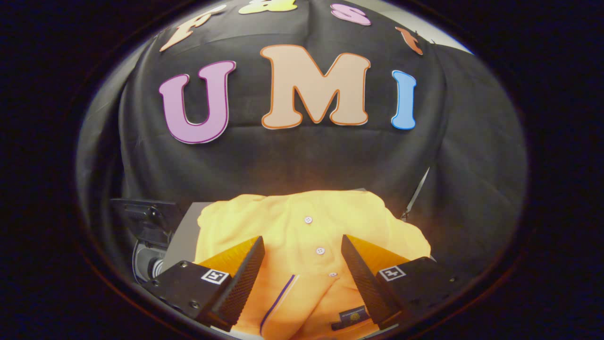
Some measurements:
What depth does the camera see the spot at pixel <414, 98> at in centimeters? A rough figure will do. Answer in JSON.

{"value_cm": 43}

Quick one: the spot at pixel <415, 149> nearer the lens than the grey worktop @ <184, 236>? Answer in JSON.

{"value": false}

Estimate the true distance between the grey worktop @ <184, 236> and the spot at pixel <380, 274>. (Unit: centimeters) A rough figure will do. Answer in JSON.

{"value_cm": 28}

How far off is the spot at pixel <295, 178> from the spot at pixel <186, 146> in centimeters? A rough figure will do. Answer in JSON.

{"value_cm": 42}

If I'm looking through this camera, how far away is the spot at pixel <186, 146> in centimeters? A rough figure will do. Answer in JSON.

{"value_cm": 40}

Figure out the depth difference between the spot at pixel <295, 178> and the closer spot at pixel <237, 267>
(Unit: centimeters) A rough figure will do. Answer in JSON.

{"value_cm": 46}

